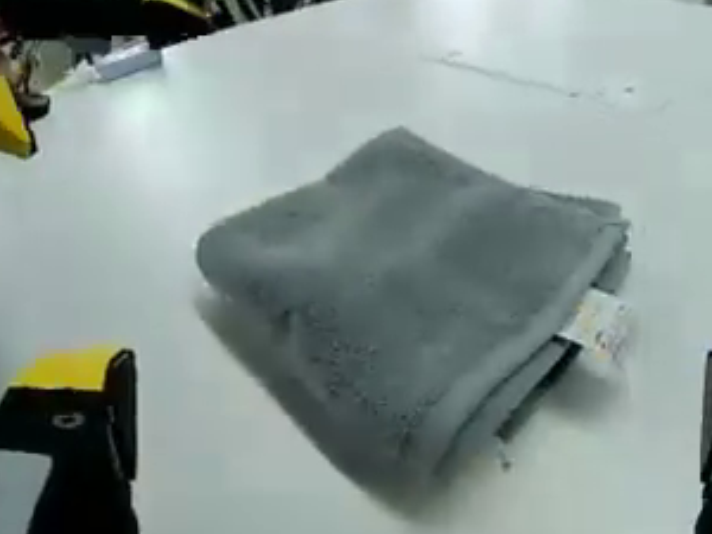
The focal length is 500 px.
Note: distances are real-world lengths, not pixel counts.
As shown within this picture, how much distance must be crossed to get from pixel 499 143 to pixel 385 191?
15.1 cm

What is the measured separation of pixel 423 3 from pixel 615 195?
2.266 feet

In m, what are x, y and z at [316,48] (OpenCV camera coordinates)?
(-0.060, -0.308, 0.668)

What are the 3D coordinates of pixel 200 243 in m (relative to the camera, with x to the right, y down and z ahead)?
(-0.088, -0.010, 0.276)

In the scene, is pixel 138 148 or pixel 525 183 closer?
pixel 525 183

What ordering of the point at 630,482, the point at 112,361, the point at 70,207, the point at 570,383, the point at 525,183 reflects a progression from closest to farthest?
the point at 112,361 → the point at 630,482 → the point at 570,383 → the point at 525,183 → the point at 70,207

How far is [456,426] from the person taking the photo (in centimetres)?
16.9

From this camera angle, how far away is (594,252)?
0.711ft

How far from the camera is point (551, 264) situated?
0.720 feet

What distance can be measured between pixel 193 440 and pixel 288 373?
0.186 ft

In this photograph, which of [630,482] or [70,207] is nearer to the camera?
[630,482]

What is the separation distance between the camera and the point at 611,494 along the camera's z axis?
0.166 meters

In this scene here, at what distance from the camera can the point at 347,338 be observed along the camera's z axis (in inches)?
8.22

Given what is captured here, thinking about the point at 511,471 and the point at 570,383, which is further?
the point at 570,383

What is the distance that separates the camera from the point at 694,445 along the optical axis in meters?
0.170

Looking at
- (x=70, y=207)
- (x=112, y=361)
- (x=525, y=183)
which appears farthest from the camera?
(x=70, y=207)

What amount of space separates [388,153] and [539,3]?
0.678m

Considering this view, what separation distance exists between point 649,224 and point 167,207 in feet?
1.127

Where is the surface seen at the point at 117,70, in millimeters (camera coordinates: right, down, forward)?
(-377, -279, 672)

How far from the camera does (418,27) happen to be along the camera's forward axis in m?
0.706

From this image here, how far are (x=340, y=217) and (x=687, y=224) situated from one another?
8.67 inches

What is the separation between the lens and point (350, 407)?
0.194 m

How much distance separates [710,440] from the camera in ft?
0.266
